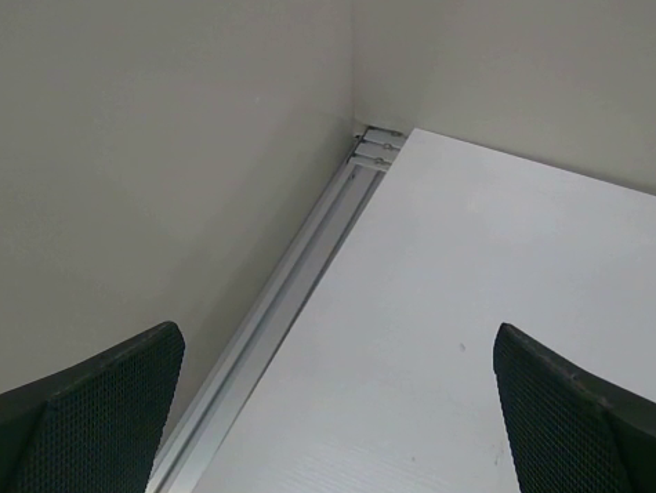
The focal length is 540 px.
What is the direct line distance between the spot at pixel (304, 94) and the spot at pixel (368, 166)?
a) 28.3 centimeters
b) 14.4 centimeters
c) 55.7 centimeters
b)
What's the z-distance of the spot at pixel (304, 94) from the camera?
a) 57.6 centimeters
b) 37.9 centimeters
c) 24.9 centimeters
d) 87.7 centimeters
a)
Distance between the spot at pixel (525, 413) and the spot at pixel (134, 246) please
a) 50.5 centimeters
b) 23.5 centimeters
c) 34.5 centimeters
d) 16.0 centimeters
c)
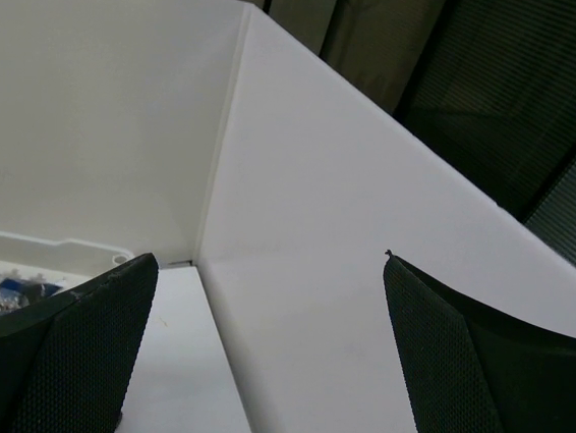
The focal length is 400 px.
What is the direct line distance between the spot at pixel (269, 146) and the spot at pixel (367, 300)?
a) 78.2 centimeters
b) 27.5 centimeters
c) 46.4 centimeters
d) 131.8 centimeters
b)
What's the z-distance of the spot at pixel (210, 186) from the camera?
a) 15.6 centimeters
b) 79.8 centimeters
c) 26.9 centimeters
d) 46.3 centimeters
b)
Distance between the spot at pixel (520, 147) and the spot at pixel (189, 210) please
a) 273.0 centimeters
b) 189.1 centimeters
b)
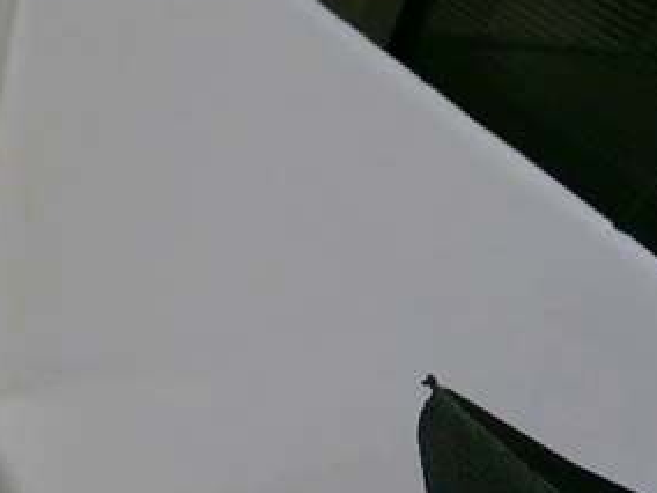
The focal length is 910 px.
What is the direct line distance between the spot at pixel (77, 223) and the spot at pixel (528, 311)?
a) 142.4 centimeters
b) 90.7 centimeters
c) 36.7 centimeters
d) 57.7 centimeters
c)
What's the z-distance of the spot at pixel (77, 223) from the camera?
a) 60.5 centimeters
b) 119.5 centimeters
a)
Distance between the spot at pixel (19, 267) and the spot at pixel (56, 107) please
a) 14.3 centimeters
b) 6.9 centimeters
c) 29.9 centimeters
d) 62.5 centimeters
a)
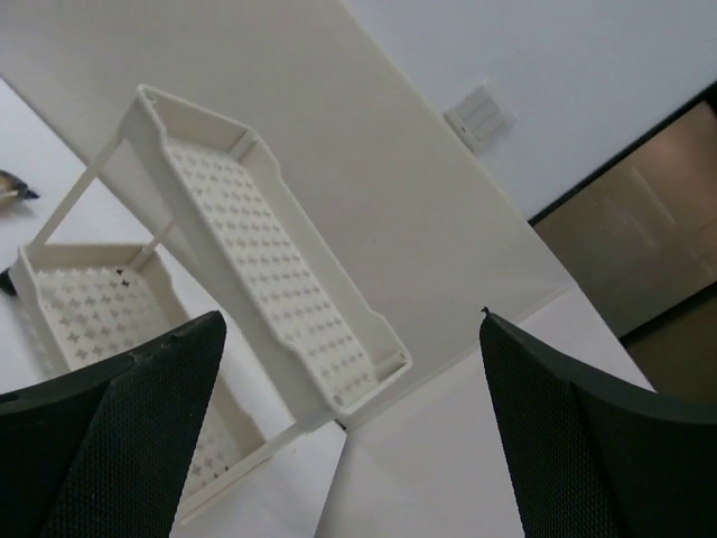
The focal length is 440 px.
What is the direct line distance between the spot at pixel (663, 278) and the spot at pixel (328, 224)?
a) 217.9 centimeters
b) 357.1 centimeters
a)
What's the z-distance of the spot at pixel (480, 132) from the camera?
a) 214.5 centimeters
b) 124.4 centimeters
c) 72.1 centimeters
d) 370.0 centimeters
c)
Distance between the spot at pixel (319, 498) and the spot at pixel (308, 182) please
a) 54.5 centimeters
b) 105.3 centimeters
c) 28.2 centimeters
a)
